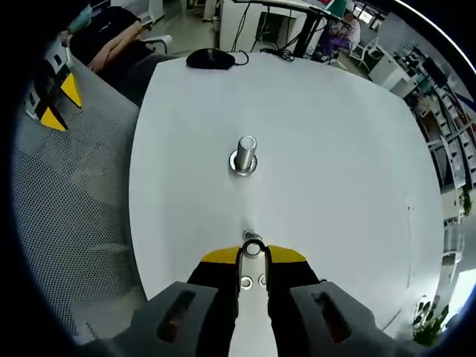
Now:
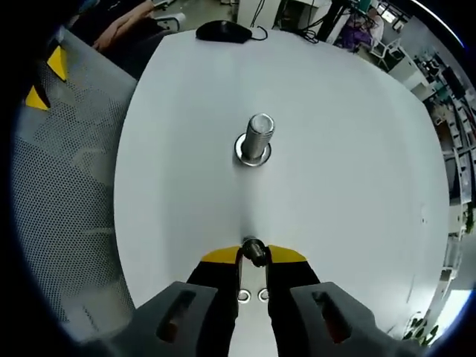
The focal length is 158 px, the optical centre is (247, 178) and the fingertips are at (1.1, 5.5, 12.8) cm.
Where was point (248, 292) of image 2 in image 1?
[249, 278]
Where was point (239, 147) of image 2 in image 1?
[233, 161]
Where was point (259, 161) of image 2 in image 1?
[248, 170]
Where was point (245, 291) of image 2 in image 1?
[246, 277]
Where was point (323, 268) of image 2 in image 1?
[322, 265]
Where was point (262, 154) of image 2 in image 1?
[250, 165]
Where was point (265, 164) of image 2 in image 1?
[254, 173]
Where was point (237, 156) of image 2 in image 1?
[232, 168]
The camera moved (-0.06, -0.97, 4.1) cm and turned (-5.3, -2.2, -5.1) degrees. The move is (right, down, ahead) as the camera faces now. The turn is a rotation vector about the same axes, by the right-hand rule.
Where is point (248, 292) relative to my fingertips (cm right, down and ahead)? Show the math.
Same point in image 1: (249, 278)
Lens distortion: too large to triangulate
Depth by eye ≈ 13.8 cm
Right of the camera ≈ 0.0 cm
Down from the camera ≈ 12.2 cm
From the fingertips = (right, down, depth) − fingertips = (0.0, 12.2, 13.8) − (1.1, 5.5, 12.8) = (-1.1, 6.7, 1.0) cm
Between the fingers? no
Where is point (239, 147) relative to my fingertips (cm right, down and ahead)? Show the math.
Same point in image 1: (233, 161)
Lens distortion: small
Corrected for the turn = (233, 161) rotated by (5.3, 2.2, 5.1) degrees = (241, 145)
Shift in x = 241 − 239 = 2 px, too small to triangulate
Depth by eye ≈ 15.2 cm
Right of the camera = (x − centre x) × depth / focal length = (239 − 247) × 15.2 / 158 = -0.8 cm
Down from the camera = (y − centre y) × depth / focal length = (147 − 178) × 15.2 / 158 = -3.0 cm
From the fingertips = (right, down, depth) − fingertips = (-0.8, -3.0, 15.2) − (1.1, 5.5, 12.8) = (-1.9, -8.5, 2.4) cm
Between the fingers? no
